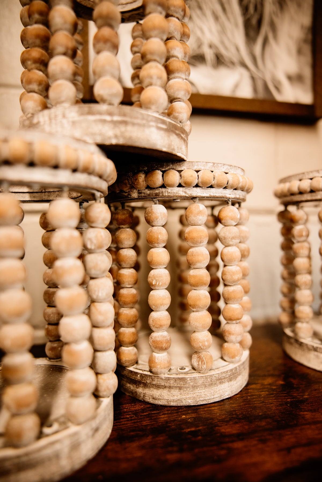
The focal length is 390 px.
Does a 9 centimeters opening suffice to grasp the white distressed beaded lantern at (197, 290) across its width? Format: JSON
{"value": false}
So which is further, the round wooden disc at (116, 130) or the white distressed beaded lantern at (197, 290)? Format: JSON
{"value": "white distressed beaded lantern"}
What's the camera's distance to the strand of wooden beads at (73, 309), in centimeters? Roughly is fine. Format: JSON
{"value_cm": 28}
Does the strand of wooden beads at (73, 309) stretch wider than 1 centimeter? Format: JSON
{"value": true}
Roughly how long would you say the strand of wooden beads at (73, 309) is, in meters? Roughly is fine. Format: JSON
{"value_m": 0.16}
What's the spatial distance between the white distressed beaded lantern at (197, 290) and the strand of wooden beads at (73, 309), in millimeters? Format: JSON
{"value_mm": 125}
